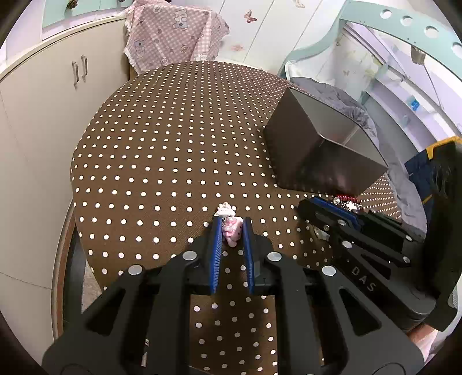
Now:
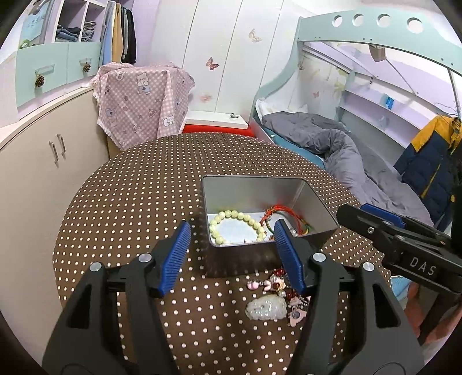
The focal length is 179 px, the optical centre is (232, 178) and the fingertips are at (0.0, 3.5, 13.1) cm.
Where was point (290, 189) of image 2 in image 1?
[347, 129]
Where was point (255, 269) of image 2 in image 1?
[318, 190]
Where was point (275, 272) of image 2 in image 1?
[335, 196]
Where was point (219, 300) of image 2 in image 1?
[291, 212]
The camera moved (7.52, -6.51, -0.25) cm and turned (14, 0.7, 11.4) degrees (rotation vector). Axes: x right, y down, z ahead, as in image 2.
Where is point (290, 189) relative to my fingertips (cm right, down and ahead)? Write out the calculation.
Match in image 1: (347, 129)
Lens distortion: too large to triangulate
Estimated depth ≈ 24.2 cm
Right of the camera ≈ 8.2 cm
Down from the camera ≈ 1.5 cm
Offset = (right, down, depth) - fingertips = (8.2, 1.5, 24.2) - (0.0, 3.5, 13.1) = (8.2, -2.0, 11.1) cm
If I closed now, would that point be between the fingertips? no
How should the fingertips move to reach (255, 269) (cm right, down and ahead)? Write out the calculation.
Match in image 1: (318, 190)
Lens distortion: too large to triangulate
Estimated depth ≈ 17.2 cm
Right of the camera ≈ 2.5 cm
Down from the camera ≈ 9.7 cm
Offset = (right, down, depth) - fingertips = (2.5, 9.7, 17.2) - (0.0, 3.5, 13.1) = (2.5, 6.2, 4.1) cm
If I closed now, would that point be between the fingertips? no
